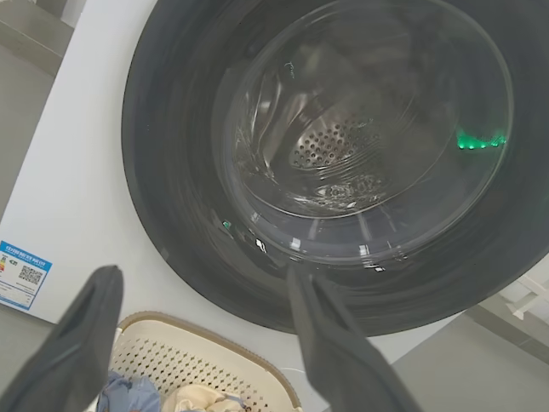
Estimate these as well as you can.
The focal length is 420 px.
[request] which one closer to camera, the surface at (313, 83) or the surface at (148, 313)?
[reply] The nearer one is the surface at (313, 83).
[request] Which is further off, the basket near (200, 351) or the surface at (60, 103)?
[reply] The basket near (200, 351) is more distant.
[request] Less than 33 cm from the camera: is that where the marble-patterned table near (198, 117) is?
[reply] This photo doesn't show any marble-patterned table.
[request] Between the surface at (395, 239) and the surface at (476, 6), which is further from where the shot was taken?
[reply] The more distant is the surface at (395, 239).
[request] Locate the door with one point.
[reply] (184, 185)
